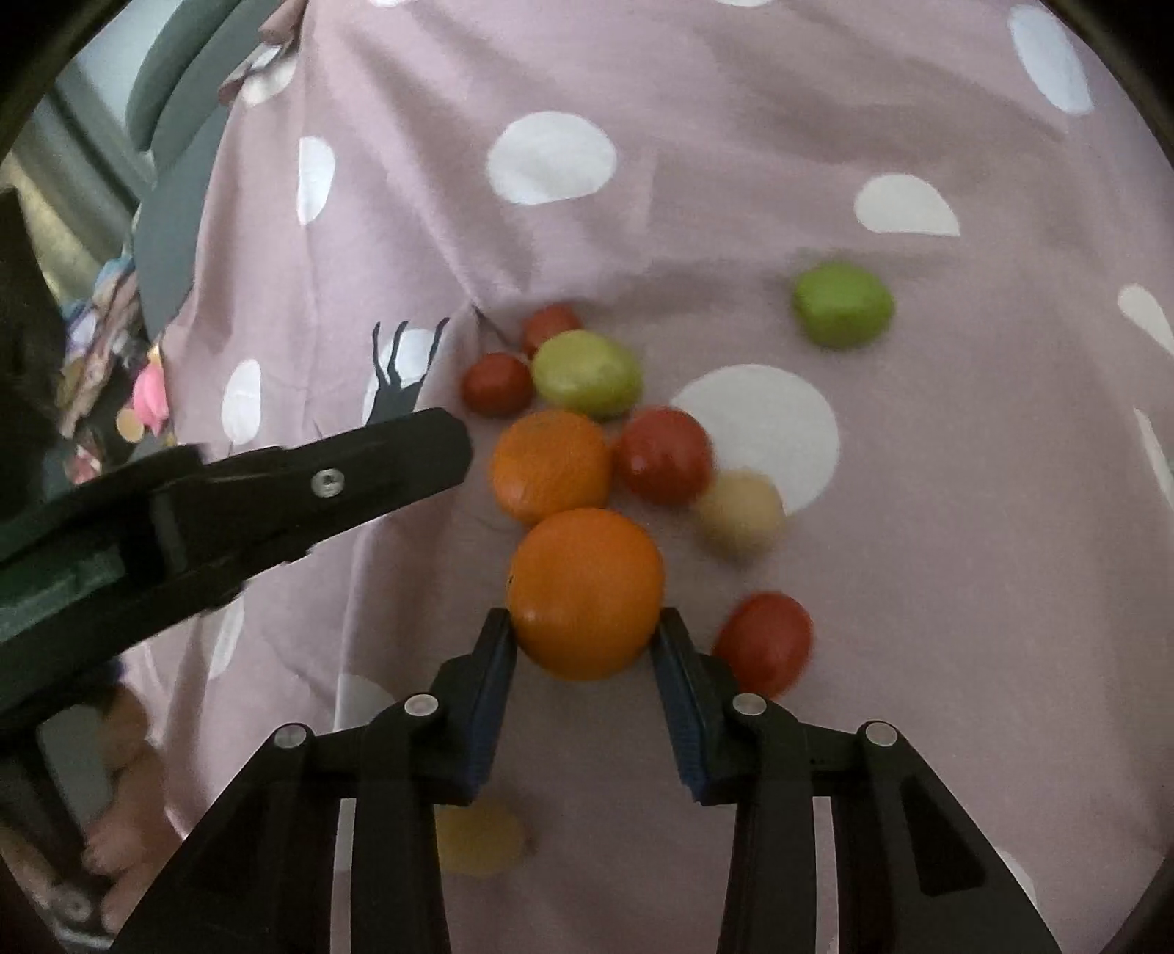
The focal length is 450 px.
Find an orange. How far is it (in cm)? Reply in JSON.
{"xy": [585, 591], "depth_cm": 10.2}
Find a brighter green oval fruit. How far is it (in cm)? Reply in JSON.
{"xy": [585, 372], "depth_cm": 15.8}
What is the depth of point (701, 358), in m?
0.176
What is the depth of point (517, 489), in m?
0.138
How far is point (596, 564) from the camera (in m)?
0.105
